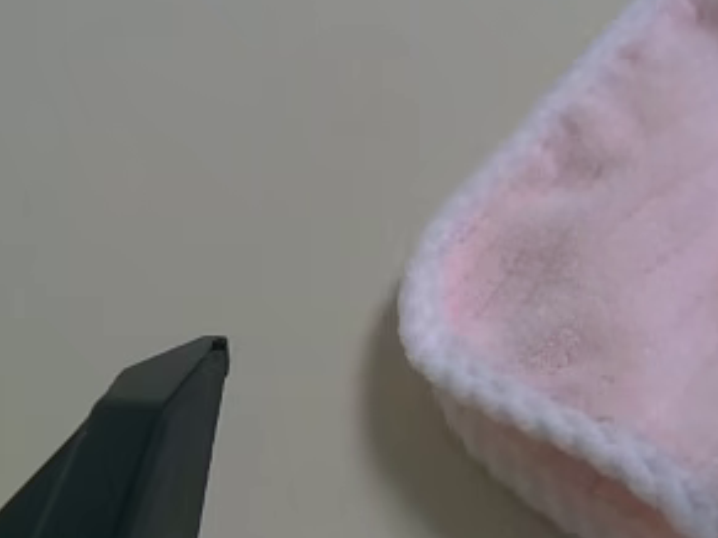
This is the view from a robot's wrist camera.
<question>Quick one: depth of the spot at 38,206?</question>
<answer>275 mm.</answer>
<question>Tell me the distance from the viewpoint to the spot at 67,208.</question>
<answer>273 mm.</answer>
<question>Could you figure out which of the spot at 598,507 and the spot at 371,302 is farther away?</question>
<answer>The spot at 371,302.</answer>
